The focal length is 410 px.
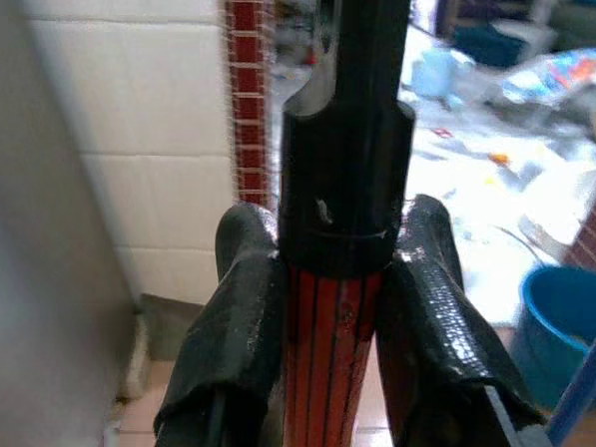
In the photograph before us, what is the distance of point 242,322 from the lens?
0.202 ft

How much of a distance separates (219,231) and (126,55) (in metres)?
0.656

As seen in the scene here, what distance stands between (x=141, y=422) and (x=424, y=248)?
935mm

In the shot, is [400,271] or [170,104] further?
[170,104]

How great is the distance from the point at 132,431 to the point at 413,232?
0.929m

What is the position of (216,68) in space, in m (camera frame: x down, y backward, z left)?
(-0.252, -0.660, 0.132)

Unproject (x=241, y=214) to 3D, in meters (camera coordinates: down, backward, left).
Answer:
(-0.002, -0.098, 0.014)

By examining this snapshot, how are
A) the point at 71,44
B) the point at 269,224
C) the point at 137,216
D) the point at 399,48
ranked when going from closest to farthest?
1. the point at 399,48
2. the point at 269,224
3. the point at 71,44
4. the point at 137,216

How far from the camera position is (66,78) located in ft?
2.169

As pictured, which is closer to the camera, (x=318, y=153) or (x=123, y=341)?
(x=318, y=153)

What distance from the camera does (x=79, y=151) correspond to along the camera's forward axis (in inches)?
29.20

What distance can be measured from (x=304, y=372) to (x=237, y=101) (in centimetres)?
65.0

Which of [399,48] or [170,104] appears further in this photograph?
[170,104]

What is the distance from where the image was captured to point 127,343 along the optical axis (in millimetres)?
898

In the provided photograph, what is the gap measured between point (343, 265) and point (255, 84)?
647 millimetres

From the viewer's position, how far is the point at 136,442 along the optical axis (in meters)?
0.815

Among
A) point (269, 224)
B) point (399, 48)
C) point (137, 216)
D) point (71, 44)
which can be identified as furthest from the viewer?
point (137, 216)

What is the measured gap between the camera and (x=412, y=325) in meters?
0.062

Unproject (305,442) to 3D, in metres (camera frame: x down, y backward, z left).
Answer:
(0.055, -0.102, -0.002)

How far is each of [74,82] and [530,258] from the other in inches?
52.19

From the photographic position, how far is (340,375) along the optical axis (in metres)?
0.088

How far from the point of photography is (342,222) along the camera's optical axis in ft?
0.222

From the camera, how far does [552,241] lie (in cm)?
130.7
